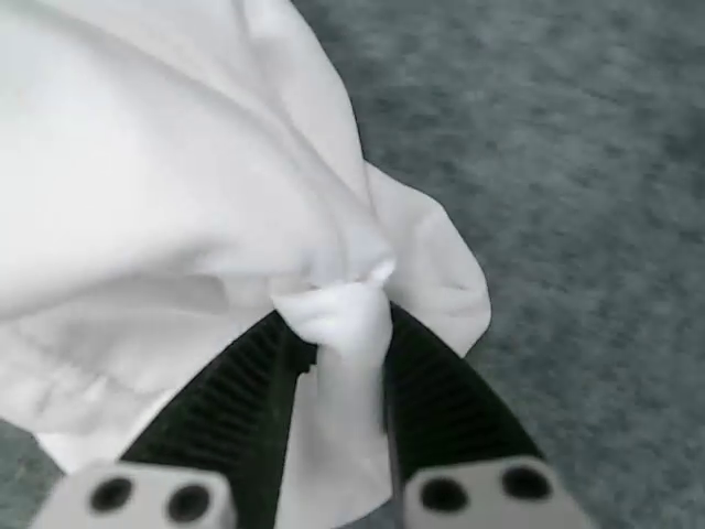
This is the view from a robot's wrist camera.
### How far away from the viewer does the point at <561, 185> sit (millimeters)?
I'd estimate 139 mm.

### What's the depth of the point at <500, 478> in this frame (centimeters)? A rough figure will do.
It's roughly 8 cm from the lens.

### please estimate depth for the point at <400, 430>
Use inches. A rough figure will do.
About 4 in from the camera.

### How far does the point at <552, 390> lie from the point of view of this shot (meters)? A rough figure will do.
The point at <552, 390> sits about 0.15 m away.

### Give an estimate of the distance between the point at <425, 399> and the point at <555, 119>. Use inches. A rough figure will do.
About 3 in, straight-line.

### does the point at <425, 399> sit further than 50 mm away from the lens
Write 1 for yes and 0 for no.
1

